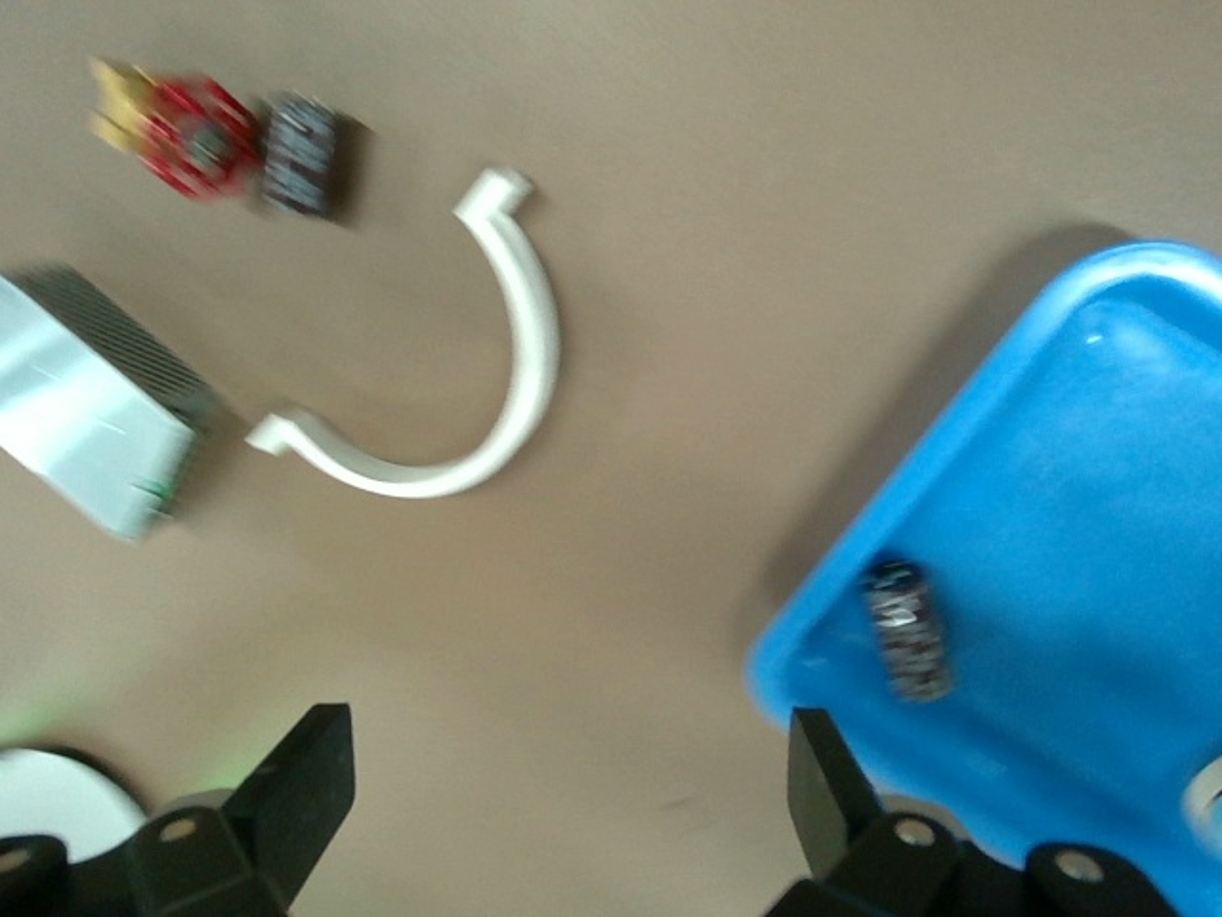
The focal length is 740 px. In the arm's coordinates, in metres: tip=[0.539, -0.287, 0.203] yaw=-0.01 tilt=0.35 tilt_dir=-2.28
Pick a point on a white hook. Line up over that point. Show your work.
White hook: at (537, 352)
Spot straight below the gripper: (693, 449)
Error right in the image ≈ -0.068 m
Error up in the image ≈ 0.049 m
Image right, in the arm's axes = (cos(yaw), sin(yaw)) = (cos(-0.01), sin(-0.01)) = (1.000, -0.010)
Image up, in the arm's axes = (-sin(yaw), cos(yaw)) = (0.010, 1.000)
Move = error right · image right + error up · image up = -0.068 · (1.000, -0.010) + 0.049 · (0.010, 1.000) = (-0.068, 0.050) m
New position = tip + move = (0.539, -0.287) + (-0.068, 0.050) = (0.471, -0.237) m
Length of the move = √((-0.068)² + 0.050²) = 0.084 m
Lined up to begin with (within 0.02 m)? 0.084 ≥ 0.02, so no
